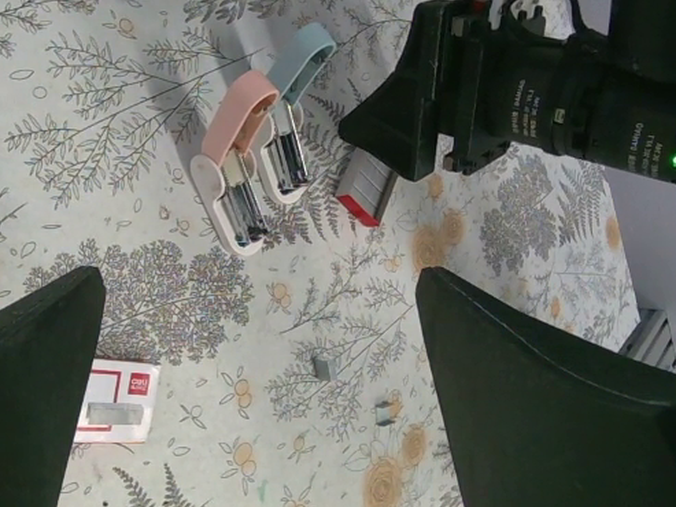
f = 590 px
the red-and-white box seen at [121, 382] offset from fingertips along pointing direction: 1.1 in.
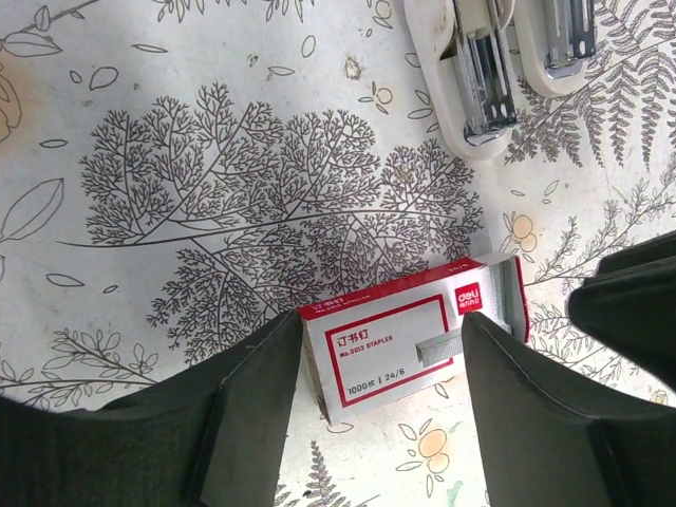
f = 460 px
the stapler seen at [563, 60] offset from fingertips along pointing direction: 3.4 in.
